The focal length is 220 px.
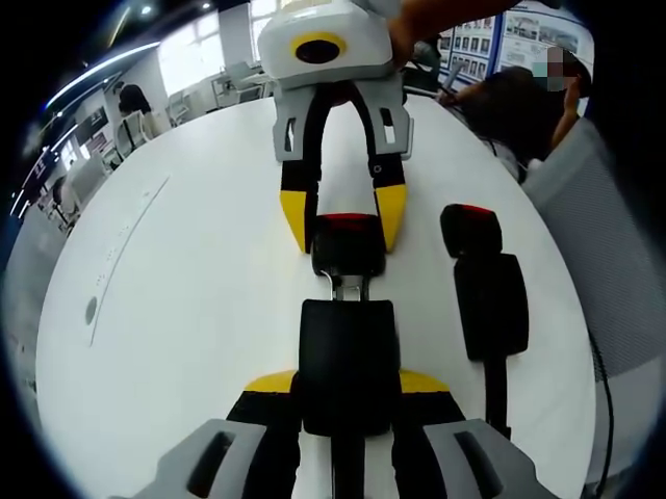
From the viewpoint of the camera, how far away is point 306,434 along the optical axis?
0.334 ft

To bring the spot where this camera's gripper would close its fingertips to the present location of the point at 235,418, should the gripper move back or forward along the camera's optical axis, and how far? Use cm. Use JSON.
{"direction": "back", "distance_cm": 5.6}

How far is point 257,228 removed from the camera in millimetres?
188

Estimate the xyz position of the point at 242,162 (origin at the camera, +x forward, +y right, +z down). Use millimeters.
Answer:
(258, -139, -143)

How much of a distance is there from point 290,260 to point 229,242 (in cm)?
6.6

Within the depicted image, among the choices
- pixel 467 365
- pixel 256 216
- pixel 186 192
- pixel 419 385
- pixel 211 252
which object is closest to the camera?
pixel 419 385

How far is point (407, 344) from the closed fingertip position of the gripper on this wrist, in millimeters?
42

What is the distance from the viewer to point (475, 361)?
12.1 cm

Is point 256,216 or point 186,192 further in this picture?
point 186,192

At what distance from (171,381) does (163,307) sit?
67 millimetres

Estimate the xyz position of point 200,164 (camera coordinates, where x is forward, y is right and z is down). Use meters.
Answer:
(0.273, -0.232, -0.164)

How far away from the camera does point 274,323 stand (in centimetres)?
14.1

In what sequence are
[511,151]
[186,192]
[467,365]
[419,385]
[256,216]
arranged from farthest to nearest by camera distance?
[511,151]
[186,192]
[256,216]
[467,365]
[419,385]

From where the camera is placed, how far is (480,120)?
0.59 meters

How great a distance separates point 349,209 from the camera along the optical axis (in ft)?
0.65

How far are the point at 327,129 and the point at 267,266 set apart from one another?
0.854 feet

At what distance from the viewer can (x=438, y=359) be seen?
125 millimetres

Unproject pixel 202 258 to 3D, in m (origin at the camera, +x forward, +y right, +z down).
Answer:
(0.172, -0.129, -0.007)

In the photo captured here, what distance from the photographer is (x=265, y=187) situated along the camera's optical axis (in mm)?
221

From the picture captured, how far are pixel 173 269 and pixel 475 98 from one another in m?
1.07

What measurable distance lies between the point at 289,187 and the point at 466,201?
0.600ft

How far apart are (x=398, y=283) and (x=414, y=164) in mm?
168

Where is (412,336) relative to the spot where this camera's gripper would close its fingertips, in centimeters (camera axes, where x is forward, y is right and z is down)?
(1.9, 4.2, -1.2)

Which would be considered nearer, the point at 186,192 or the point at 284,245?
the point at 284,245

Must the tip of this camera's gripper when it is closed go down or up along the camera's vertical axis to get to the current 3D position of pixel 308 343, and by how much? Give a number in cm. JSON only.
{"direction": "up", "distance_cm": 2.0}

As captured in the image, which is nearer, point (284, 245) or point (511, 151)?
point (284, 245)

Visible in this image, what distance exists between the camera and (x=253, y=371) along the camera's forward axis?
12.3cm
